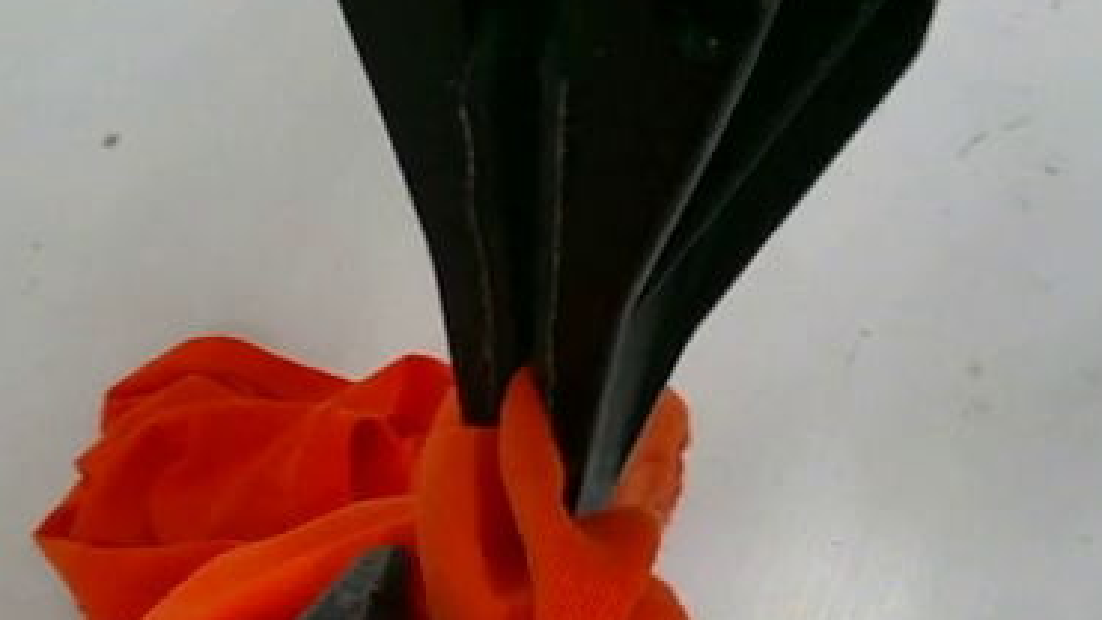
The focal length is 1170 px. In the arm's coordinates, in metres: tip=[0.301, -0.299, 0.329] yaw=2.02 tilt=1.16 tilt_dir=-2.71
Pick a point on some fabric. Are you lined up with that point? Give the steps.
Fabric: pixel (245, 469)
Going straight down, the gripper lands at: (456, 580)
Error right in the picture ≈ -0.077 m
Error up in the picture ≈ 0.082 m
Picture right, in the arm's axes = (cos(yaw), sin(yaw)) = (cos(2.02), sin(2.02)) = (-0.434, 0.901)
Picture up, in the arm's axes = (-sin(yaw), cos(yaw)) = (-0.901, -0.434)
Move = error right * picture right + error up * picture up = -0.077 * (-0.434, 0.901) + 0.082 * (-0.901, -0.434) = (-0.040, -0.105) m
Goal = tip + move = (0.301, -0.299) + (-0.040, -0.105) = (0.261, -0.404) m
Length of the move = sqrt((-0.040)^2 + (-0.105)^2) = 0.112 m
Lined up (within 0.02 m)? 0.112 >= 0.02, so no
